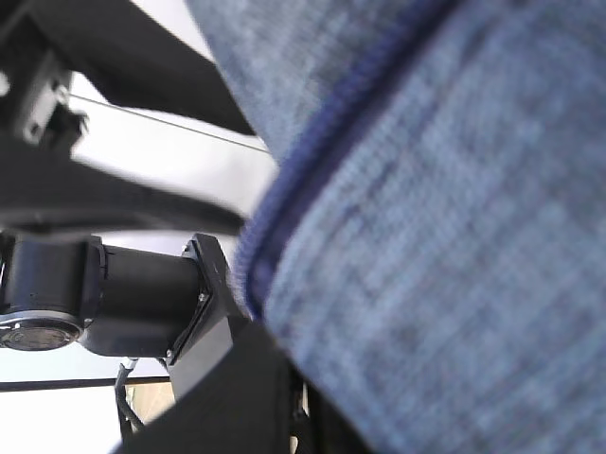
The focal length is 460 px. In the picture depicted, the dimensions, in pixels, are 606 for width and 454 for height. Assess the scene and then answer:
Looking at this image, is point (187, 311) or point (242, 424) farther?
point (187, 311)

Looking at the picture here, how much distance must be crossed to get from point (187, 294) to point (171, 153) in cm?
59.1

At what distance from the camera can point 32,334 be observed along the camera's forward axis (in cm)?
34.5

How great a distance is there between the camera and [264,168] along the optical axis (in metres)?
1.096

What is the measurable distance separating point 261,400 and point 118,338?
37.0cm

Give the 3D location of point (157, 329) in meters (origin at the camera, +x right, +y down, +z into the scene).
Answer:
(-0.128, 0.105, 0.407)

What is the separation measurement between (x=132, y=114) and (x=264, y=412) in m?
0.871

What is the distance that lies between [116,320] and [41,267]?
72mm

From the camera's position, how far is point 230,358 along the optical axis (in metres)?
0.080

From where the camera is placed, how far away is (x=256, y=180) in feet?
3.635

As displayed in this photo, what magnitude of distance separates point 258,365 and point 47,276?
1.084 feet

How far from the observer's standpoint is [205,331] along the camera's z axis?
41.0cm

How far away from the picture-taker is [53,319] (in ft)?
1.133

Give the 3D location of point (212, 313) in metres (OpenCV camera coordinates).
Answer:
(-0.080, 0.091, 0.406)

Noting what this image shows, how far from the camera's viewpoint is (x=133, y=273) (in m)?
0.392

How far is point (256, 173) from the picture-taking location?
1.095m

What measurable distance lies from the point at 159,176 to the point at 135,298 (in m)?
0.620

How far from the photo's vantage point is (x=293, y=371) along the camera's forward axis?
0.255ft

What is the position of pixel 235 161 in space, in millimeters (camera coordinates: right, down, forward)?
(-156, -109, 1041)
